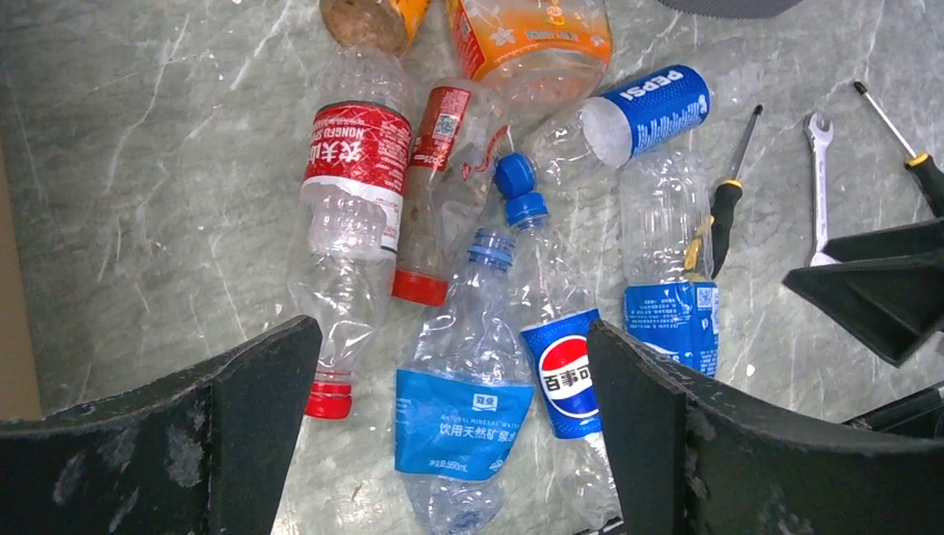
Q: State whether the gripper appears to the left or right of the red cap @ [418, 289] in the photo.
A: Right
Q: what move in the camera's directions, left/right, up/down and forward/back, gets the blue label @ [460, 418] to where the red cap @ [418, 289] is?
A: Left 27 millimeters, up 83 millimeters and back 3 millimeters
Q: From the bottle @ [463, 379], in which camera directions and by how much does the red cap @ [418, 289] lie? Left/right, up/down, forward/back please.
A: Left 29 millimeters, up 58 millimeters and back 2 millimeters
